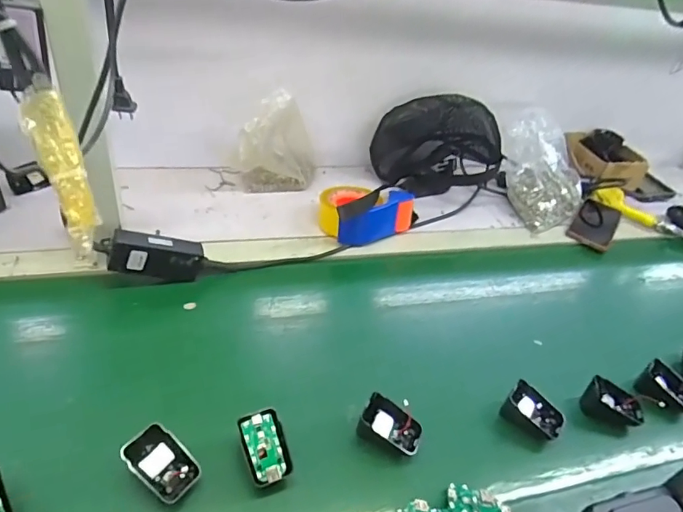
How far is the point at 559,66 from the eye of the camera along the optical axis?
1.403 meters

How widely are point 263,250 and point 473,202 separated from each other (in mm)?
455

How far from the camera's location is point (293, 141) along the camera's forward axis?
2.868ft

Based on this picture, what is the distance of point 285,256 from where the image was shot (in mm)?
758

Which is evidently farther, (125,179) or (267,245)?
(125,179)

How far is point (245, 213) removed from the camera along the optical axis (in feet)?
2.699

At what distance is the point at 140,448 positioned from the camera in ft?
1.507

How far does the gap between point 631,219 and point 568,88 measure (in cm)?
58.3

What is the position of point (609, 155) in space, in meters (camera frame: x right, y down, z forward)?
(0.614, -0.230, 1.109)

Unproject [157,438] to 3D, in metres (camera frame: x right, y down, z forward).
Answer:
(-0.179, 0.178, 0.472)

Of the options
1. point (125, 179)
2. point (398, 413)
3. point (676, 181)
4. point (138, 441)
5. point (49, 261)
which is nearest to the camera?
point (138, 441)

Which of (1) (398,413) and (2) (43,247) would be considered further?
(2) (43,247)

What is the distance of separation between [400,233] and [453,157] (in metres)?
0.273

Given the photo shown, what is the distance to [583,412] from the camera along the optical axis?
2.003 ft

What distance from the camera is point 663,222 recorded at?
99.7 cm

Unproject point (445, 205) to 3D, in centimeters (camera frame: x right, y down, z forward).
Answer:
(20.3, -9.9, 94.4)

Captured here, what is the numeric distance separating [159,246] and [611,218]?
90.9cm

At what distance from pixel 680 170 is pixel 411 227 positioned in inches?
34.44

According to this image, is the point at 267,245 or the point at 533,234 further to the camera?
the point at 533,234

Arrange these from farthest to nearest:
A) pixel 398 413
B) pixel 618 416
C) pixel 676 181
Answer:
1. pixel 676 181
2. pixel 618 416
3. pixel 398 413

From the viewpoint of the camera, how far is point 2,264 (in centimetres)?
65.2

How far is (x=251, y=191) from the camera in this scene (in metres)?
0.878

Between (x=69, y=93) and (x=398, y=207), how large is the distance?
1.586 ft
